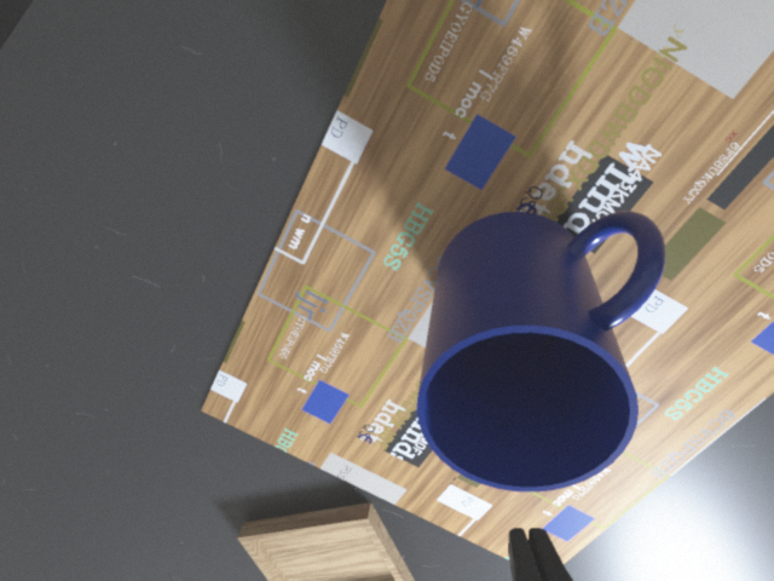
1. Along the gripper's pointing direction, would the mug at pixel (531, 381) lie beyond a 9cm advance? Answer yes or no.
Yes.
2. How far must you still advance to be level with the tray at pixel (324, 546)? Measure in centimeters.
Estimated 28.0cm.
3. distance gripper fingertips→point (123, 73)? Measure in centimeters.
29.3cm away.
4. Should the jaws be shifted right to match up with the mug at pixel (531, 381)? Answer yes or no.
Yes.
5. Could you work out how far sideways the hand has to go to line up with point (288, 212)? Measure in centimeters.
Should be 8.5cm left.
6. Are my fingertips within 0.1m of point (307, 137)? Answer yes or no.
No.
